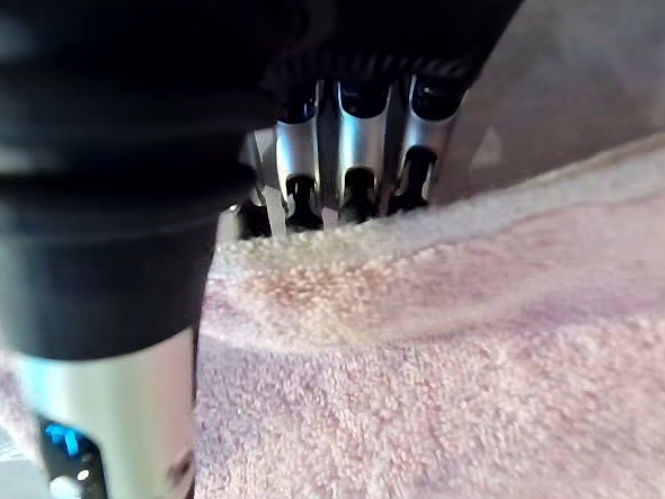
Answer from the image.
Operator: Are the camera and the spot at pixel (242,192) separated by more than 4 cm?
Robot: Yes
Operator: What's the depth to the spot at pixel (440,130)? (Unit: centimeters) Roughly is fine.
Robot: From the viewpoint of this photo, the spot at pixel (440,130) is 11 cm away.
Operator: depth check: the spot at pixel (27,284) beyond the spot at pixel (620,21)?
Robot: No
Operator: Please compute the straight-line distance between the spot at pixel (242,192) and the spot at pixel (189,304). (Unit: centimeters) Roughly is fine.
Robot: The actual distance between the spot at pixel (242,192) and the spot at pixel (189,304) is close to 3 cm.
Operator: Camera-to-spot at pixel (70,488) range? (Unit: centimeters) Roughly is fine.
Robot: From the viewpoint of this photo, the spot at pixel (70,488) is 8 cm away.
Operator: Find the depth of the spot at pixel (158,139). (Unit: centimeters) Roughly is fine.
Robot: The picture puts the spot at pixel (158,139) at a depth of 6 cm.
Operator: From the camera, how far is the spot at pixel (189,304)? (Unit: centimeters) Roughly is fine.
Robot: Looking through the camera, the spot at pixel (189,304) is about 8 cm away.
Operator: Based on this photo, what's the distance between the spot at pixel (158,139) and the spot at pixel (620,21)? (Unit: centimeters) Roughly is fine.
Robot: Between the spot at pixel (158,139) and the spot at pixel (620,21), the distance is 23 cm.
